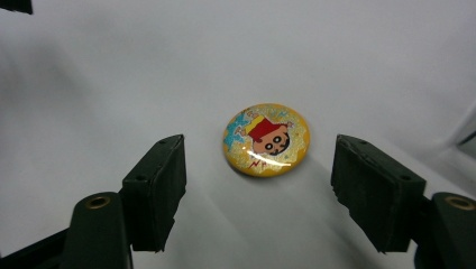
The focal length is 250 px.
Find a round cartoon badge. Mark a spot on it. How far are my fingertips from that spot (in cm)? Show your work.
Where the fingertips would meet: at (256, 148), depth ~ 11.2 cm
Round cartoon badge: at (266, 136), depth ~ 12.2 cm
Forward = object depth - fingertip depth = 12.2 - 11.2 = 1.0 cm
Right of the fingertips ~ 0.6 cm
Down from the fingertips ~ -0.6 cm
Distance = sqrt(forward**2 + right**2 + down**2) = sqrt(1.0**2 + 0.6**2 + (-0.6)**2) = 1.3 cm
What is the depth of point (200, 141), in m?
0.134
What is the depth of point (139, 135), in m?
0.141
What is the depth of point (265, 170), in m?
0.115
